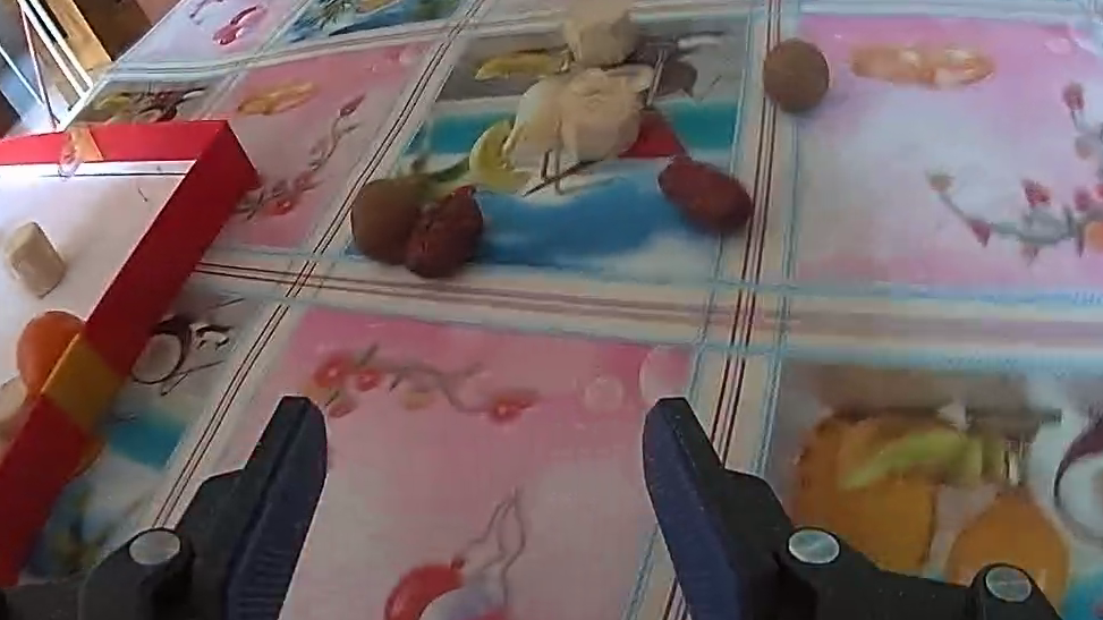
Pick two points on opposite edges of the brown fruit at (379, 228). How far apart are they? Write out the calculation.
Actual span ~ 2.6 cm
Edge pixels: (369, 258), (396, 178)
Apparent span = sqrt((396 - 369)**2 + (258 - 178)**2) = 84 px
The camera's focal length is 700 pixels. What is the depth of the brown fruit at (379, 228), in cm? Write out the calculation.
Depth = focal length * actual span / apparent span = 700 * 2.6 / 84 = 21.7 cm
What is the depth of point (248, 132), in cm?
31.8
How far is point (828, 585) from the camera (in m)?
0.065
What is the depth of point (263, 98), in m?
0.338
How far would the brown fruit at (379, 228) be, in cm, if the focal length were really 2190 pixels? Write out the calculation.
Depth = focal length * actual span / apparent span = 2190 * 2.6 / 84 = 67.8 cm
